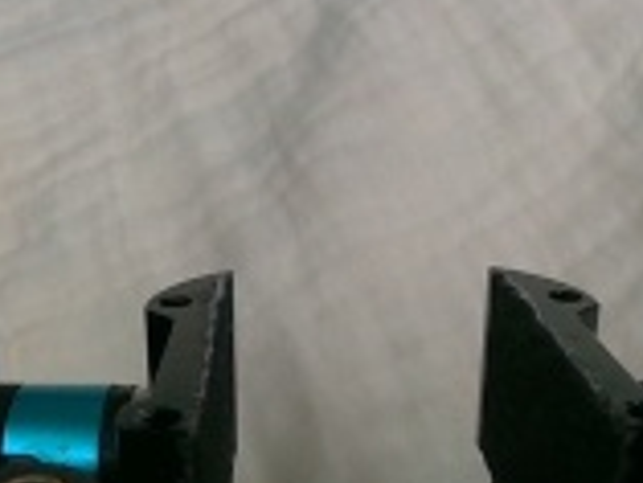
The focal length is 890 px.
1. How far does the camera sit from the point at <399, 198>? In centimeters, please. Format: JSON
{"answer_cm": 15.4}
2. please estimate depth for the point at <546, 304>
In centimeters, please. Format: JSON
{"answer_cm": 9.1}
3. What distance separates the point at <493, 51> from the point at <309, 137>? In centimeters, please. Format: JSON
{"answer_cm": 3.9}
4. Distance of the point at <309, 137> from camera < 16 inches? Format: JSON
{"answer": true}
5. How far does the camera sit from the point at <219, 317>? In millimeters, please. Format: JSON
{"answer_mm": 94}
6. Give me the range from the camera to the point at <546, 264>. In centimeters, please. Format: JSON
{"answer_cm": 14.3}
